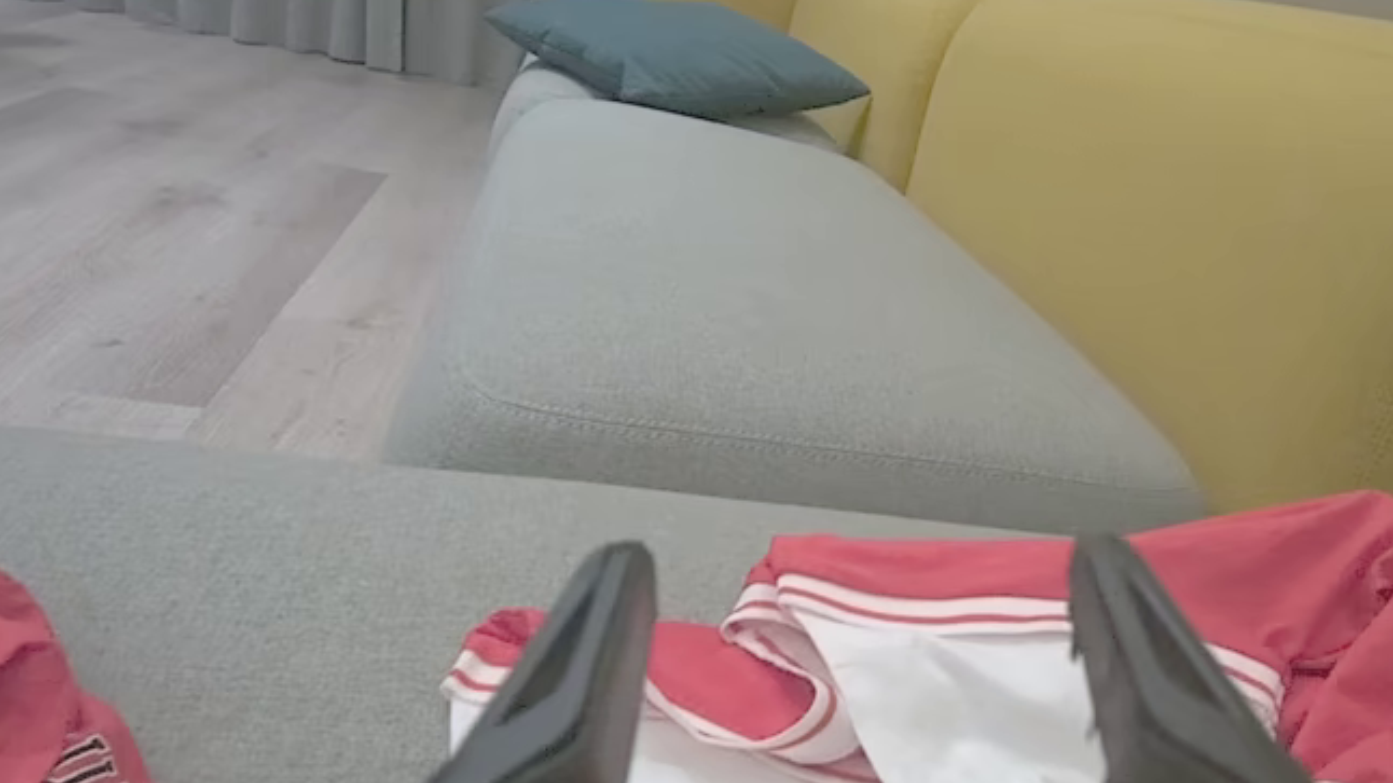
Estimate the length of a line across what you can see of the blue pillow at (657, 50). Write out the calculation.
True span ≈ 65.1 cm
Endpoints: (488, 16), (868, 94)
Apparent span = √((868 − 488)² + (94 − 16)²) = 388 px
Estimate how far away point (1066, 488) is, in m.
0.715
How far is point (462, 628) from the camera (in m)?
0.340
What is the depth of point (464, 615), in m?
0.347
